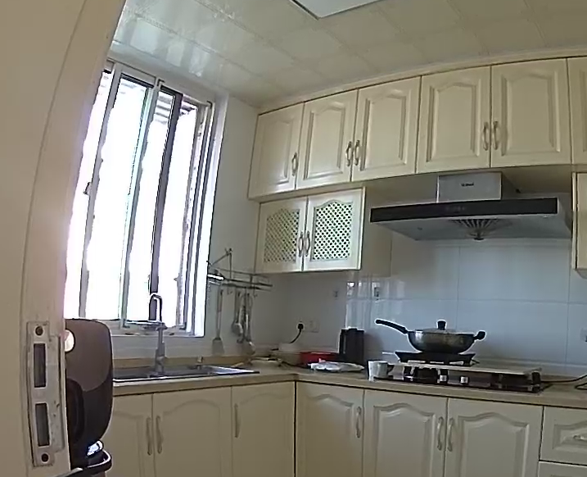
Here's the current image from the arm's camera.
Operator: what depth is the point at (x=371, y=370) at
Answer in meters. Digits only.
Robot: 2.34
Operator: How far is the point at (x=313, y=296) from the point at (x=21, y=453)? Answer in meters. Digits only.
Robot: 2.74
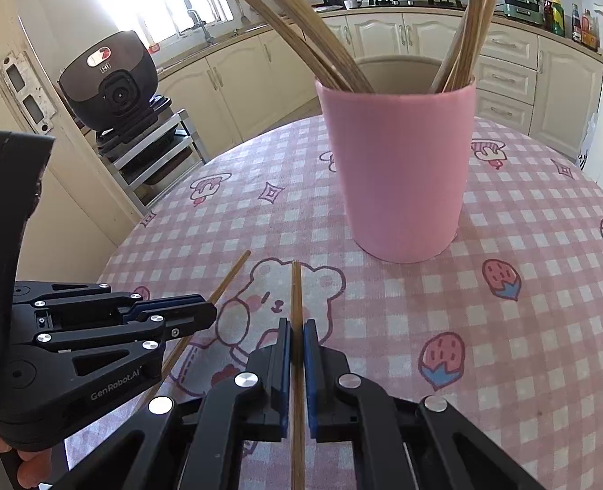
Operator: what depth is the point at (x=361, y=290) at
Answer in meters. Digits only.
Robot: 0.16
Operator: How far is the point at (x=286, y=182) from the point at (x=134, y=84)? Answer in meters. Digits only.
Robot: 0.68
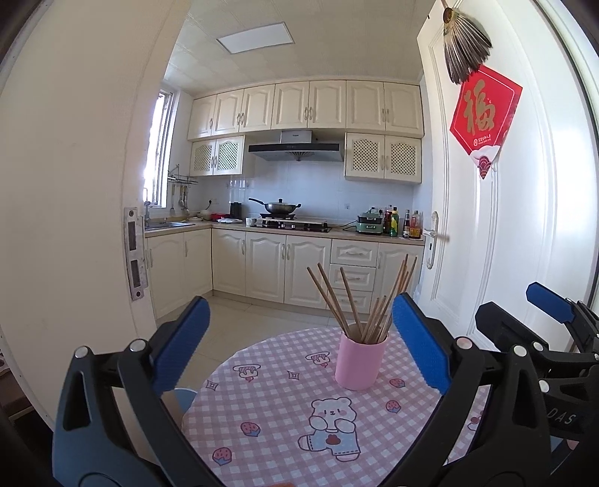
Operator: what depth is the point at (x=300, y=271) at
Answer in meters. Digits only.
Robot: 2.05
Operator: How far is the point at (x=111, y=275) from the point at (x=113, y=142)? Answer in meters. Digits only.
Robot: 0.18
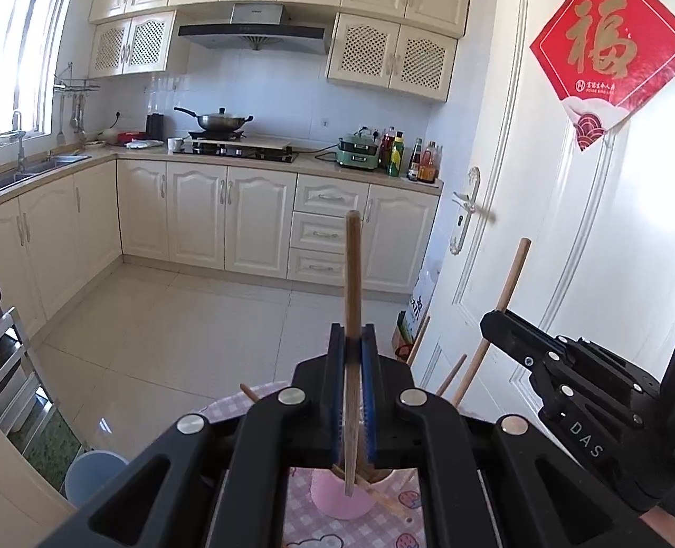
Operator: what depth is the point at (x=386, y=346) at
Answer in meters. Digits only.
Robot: 1.66
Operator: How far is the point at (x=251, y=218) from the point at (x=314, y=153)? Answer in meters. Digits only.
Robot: 0.65
